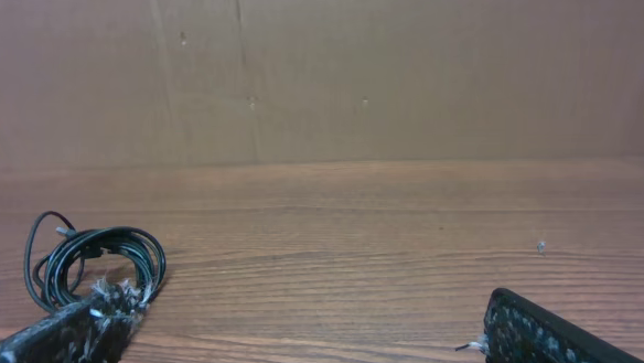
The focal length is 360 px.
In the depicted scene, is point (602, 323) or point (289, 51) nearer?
point (602, 323)

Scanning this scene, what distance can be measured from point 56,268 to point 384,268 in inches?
12.28

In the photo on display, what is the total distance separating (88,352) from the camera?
75 mm

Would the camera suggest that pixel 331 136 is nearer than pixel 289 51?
No

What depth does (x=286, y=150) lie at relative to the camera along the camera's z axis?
639mm

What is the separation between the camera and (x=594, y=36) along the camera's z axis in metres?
0.52

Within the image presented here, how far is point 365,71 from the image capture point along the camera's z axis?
56.8 centimetres

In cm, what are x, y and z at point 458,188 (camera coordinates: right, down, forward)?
(19.8, 0.9, 52.6)

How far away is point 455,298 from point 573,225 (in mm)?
202

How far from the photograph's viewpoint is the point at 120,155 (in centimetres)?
67.0

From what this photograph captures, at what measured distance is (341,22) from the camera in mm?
538

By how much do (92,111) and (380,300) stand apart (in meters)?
0.61

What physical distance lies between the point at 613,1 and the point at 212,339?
661 mm

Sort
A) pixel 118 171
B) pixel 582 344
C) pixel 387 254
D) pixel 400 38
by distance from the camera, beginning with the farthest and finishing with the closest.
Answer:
pixel 118 171
pixel 400 38
pixel 387 254
pixel 582 344

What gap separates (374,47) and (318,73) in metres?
0.10

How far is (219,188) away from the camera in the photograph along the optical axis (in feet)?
1.88

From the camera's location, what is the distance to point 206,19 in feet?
1.81

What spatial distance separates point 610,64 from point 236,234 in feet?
1.96

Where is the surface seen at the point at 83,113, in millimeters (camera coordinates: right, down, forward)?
(-438, -125, 638)

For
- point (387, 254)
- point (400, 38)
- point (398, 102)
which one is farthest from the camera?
point (398, 102)

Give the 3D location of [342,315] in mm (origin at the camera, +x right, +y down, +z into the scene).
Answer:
(18, 121, 328)

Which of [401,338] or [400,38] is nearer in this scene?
[401,338]

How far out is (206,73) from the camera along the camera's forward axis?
1.932 ft
